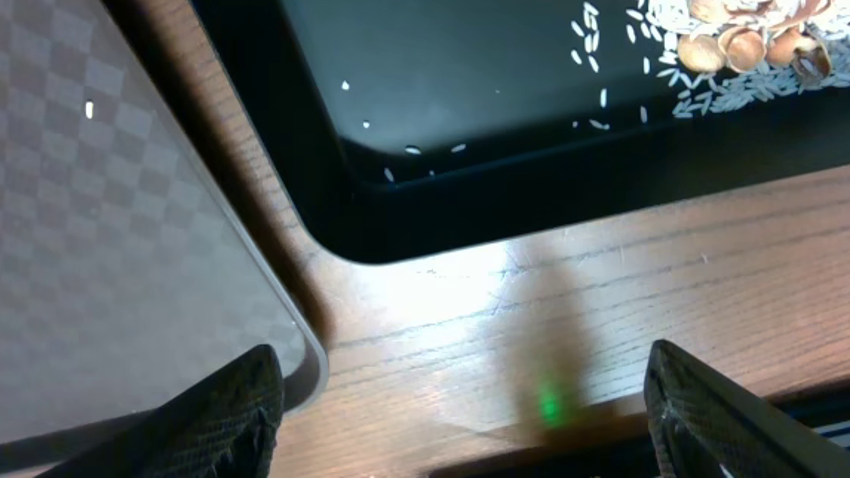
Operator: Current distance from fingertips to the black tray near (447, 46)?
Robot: I'd put it at 124 mm.
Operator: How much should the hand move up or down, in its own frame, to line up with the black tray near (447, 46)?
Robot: The gripper should go 52 mm up.
